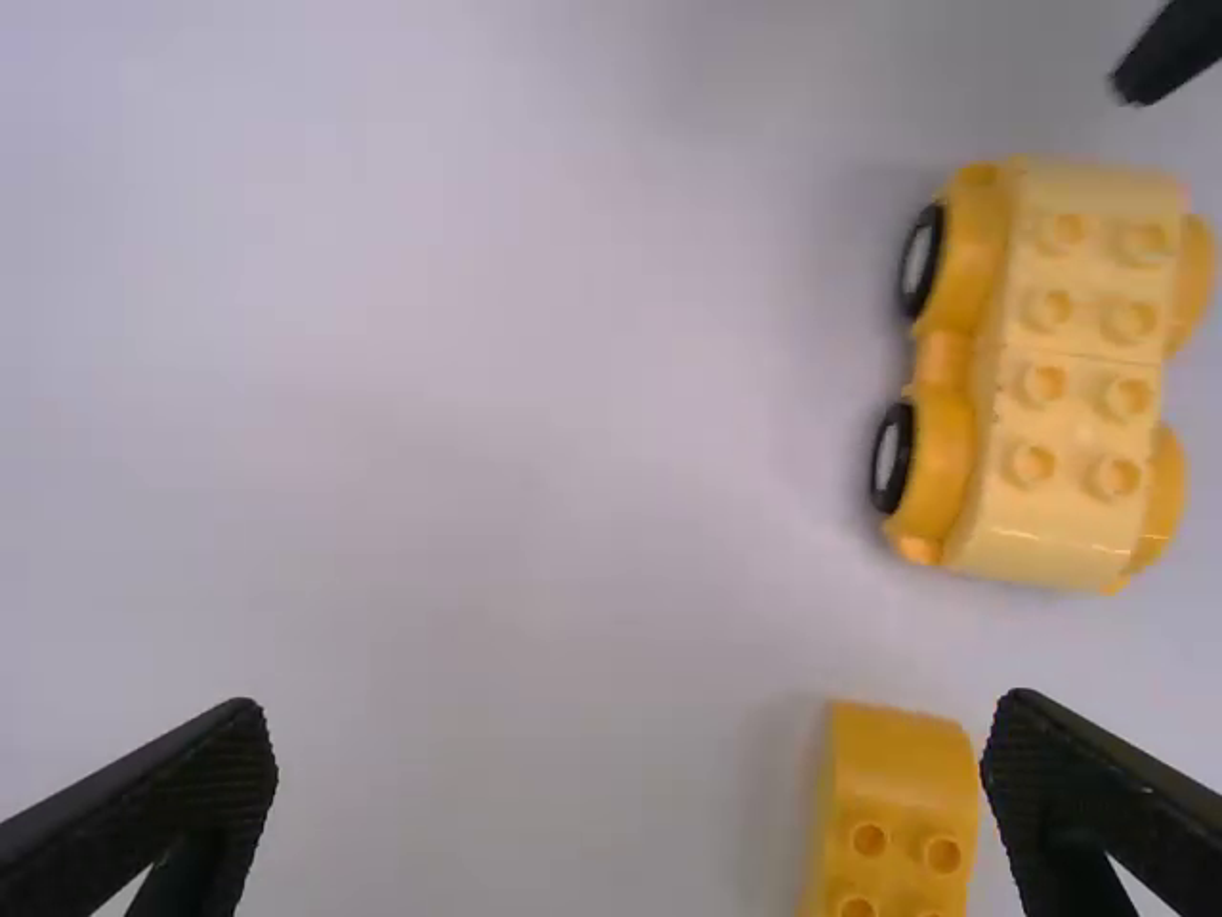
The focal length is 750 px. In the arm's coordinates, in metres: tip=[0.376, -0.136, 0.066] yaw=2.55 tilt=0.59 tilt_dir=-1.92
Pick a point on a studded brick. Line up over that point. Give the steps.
Studded brick: pixel (896, 812)
Spot straight below the gripper: (689, 644)
Error right in the picture ≈ 0.047 m
Error up in the picture ≈ -0.034 m
Picture right, in the arm's axes = (cos(yaw), sin(yaw)) = (cos(2.55), sin(2.55)) = (-0.830, 0.558)
Picture up, in the arm's axes = (-sin(yaw), cos(yaw)) = (-0.558, -0.830)
Move = error right × picture right + error up × picture up = 0.047 × (-0.830, 0.558) + (-0.034) × (-0.558, -0.830) = (-0.020, 0.054) m
Goal = tip + move = (0.376, -0.136) + (-0.020, 0.054) = (0.356, -0.082) m
Length of the move = √((-0.020)² + 0.054²) = 0.058 m
Already lined up (within 0.02 m)? 0.058 ≥ 0.02, so no
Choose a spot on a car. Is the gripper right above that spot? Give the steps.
Car: pixel (1060, 373)
Spot straight below the gripper: (689, 644)
Error right in the picture ≈ 0.079 m
Error up in the picture ≈ 0.059 m
Picture right, in the arm's axes = (cos(yaw), sin(yaw)) = (cos(2.55), sin(2.55)) = (-0.830, 0.558)
Picture up, in the arm's axes = (-sin(yaw), cos(yaw)) = (-0.558, -0.830)
Move = error right × picture right + error up × picture up = 0.079 × (-0.830, 0.558) + 0.059 × (-0.558, -0.830) = (-0.098, -0.005) m
Goal = tip + move = (0.376, -0.136) + (-0.098, -0.005) = (0.278, -0.141) m
Length of the move = √((-0.098)² + (-0.005)²) = 0.098 m
Lined up (within 0.02 m)? 0.098 ≥ 0.02, so no
